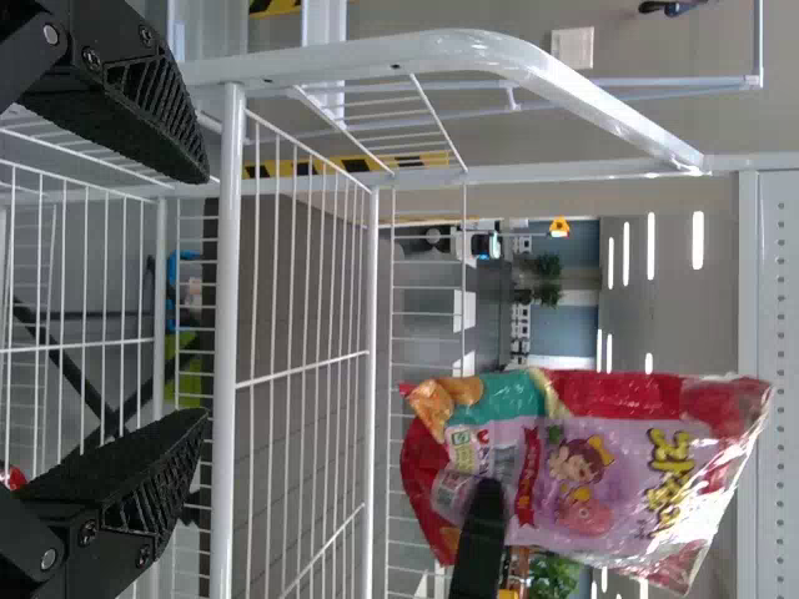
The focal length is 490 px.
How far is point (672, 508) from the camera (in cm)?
28.9
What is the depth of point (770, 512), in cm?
41.8
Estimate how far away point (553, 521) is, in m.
0.30
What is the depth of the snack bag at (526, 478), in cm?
31.4
